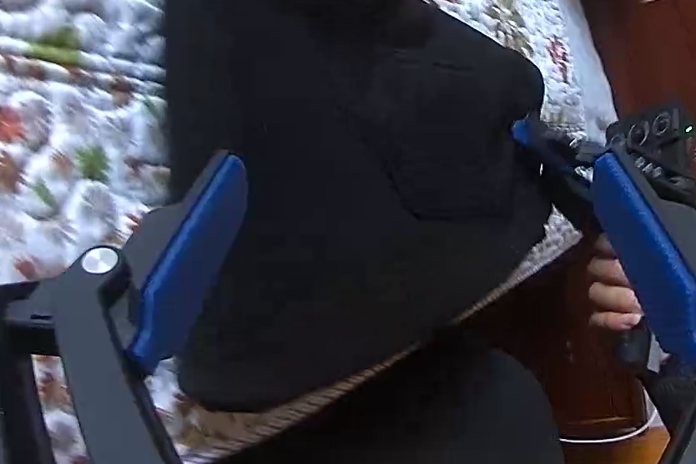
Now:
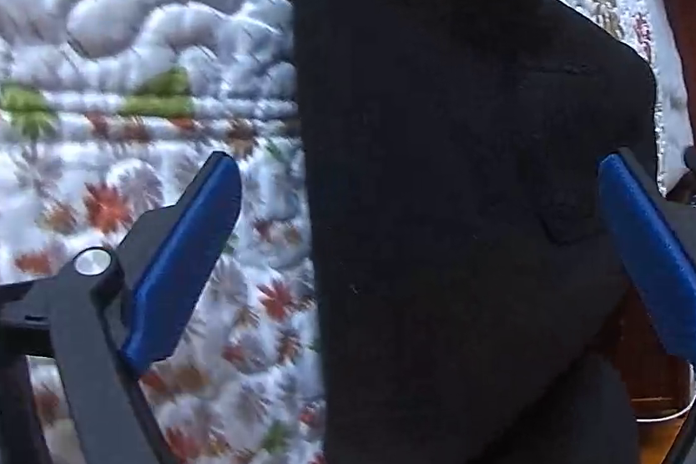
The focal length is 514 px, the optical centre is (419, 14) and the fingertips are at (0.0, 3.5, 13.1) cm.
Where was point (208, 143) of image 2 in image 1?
[92, 90]
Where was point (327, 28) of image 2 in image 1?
[192, 10]
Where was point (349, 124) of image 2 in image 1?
[213, 92]
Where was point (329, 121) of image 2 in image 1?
[196, 87]
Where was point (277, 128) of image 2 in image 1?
[154, 88]
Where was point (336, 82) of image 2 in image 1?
[201, 55]
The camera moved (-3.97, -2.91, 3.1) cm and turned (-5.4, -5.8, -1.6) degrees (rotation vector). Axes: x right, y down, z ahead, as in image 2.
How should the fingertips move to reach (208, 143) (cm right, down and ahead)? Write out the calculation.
In image 1: (92, 90)
Lens distortion: large, but it has little effect on this depth
Corrected for the turn = (92, 90) rotated by (5.4, 5.8, 1.6) degrees = (162, 30)
Disparity in y = 30 - 143 = -113 px
Pixels from centre = 30 - 14 = 16 px
Depth = (focal length * move down - pixels from centre * move ahead) / disparity = (514 * (-2.91) - 16 * 3.1) / (-113) = (-1495.74 - 49.6) / (-113) = -1545.34 / (-113) = 13.7 cm
Right of the camera ~ -6.1 cm
Down from the camera ~ 3.7 cm
From the fingertips = (right, down, depth) - fingertips = (-6.1, 3.7, 13.7) - (0.0, 3.5, 13.1) = (-6.1, 0.2, 0.6) cm
Would the fingertips close on that exact spot? no
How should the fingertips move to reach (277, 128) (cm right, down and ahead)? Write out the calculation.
In image 1: (154, 88)
Lens distortion: large, but it has little effect on this depth
Corrected for the turn = (154, 88) rotated by (5.4, 5.8, 1.6) degrees = (217, 31)
Disparity in y = 31 - 128 = -97 px
Pixels from centre = 31 - 14 = 17 px
Depth = (focal length * move down - pixels from centre * move ahead) / disparity = (514 * (-2.91) - 17 * 3.1) / (-97) = (-1495.74 - 52.7) / (-97) = -1548.44 / (-97) = 16.0 cm
Right of the camera ~ -4.6 cm
Down from the camera ~ 3.7 cm
From the fingertips = (right, down, depth) - fingertips = (-4.6, 3.7, 16.0) - (0.0, 3.5, 13.1) = (-4.6, 0.2, 2.9) cm
Would the fingertips close on that exact spot? no
